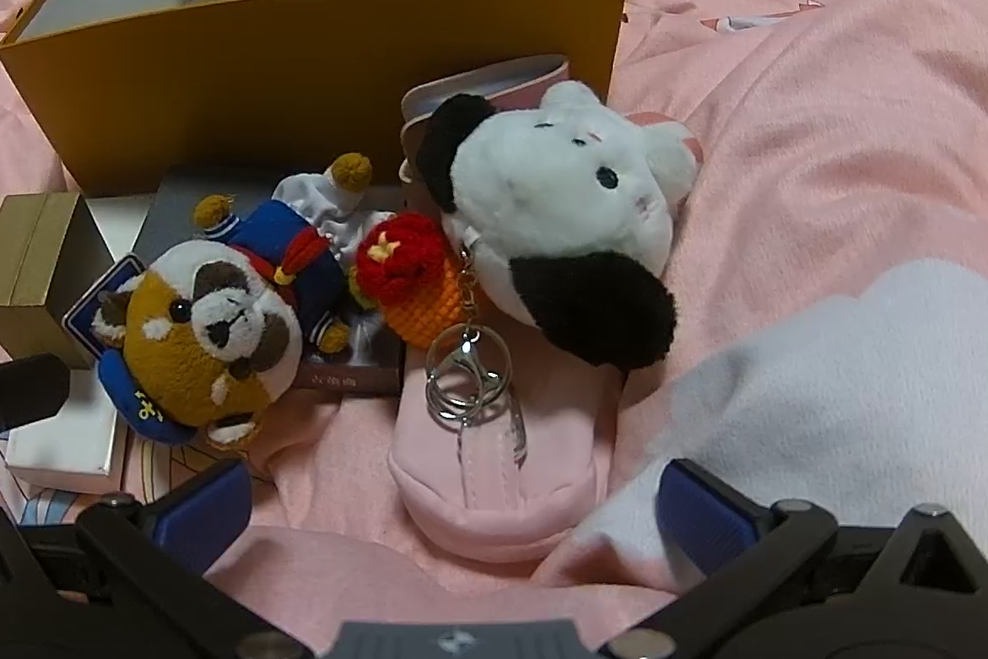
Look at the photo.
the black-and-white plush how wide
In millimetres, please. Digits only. 75
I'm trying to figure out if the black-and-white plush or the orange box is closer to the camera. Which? black-and-white plush
